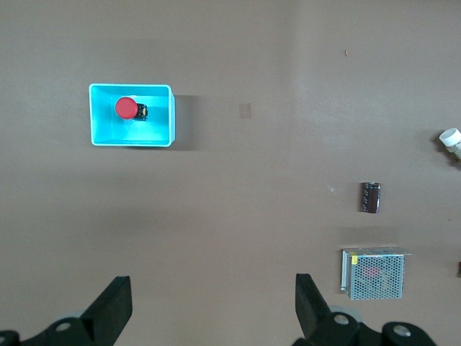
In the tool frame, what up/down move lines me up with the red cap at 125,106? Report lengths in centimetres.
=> It's 15.5 centimetres up in the gripper's frame.
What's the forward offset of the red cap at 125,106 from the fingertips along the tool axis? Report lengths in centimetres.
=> Around 33.5 centimetres to go.
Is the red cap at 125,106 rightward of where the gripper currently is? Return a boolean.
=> false
